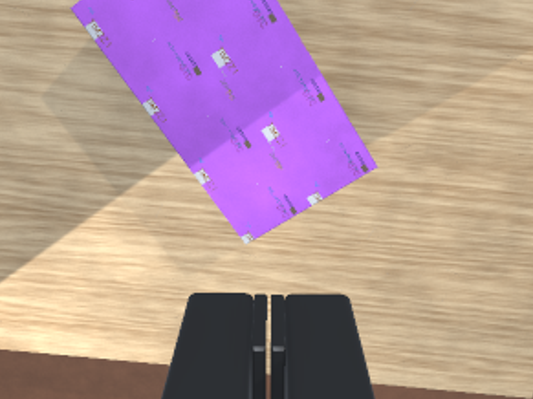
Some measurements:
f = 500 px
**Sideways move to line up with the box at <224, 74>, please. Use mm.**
left: 31 mm

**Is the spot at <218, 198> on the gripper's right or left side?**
left

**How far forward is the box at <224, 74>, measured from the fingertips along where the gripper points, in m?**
0.252 m

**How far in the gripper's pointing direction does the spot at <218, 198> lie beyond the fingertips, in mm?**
250 mm

